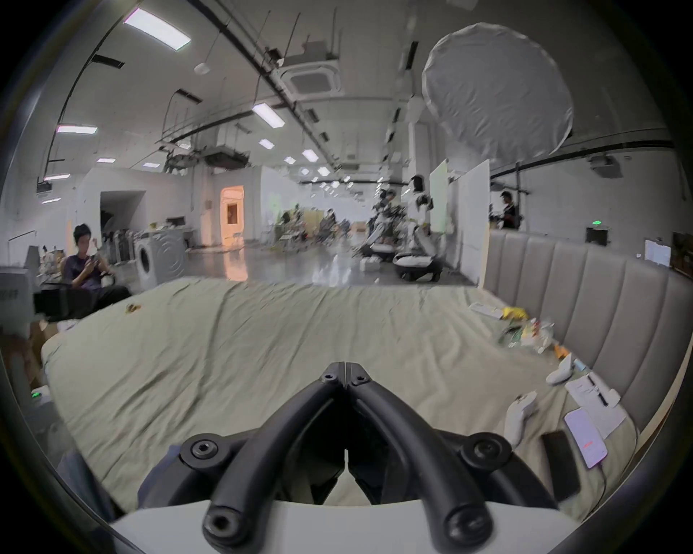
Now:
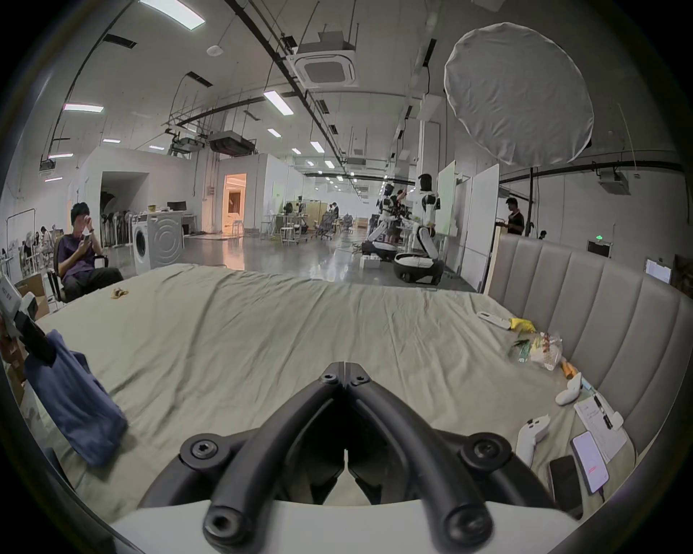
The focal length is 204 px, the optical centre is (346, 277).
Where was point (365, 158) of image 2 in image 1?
[358, 163]
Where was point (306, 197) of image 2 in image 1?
[302, 205]
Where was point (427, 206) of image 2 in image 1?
[421, 206]
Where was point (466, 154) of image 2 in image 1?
[458, 151]
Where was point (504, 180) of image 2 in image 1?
[497, 174]
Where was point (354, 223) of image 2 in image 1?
[352, 227]
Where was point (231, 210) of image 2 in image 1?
[230, 222]
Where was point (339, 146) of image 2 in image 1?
[332, 153]
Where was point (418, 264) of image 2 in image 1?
[417, 263]
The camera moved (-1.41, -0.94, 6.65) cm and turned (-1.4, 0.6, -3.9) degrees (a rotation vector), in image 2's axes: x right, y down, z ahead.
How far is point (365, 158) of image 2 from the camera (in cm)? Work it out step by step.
Same point in image 1: (358, 163)
Lens distortion: too large to triangulate
Estimated depth ≈ 700.2 cm
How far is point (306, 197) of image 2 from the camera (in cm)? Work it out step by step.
Same point in image 1: (302, 205)
Lens distortion: small
Corrected for the turn = (302, 205) rotated by (1.4, -0.6, 3.9) degrees = (305, 196)
Shift in x = 305 - 306 = -1 px, too small to triangulate
Estimated depth ≈ 699.4 cm
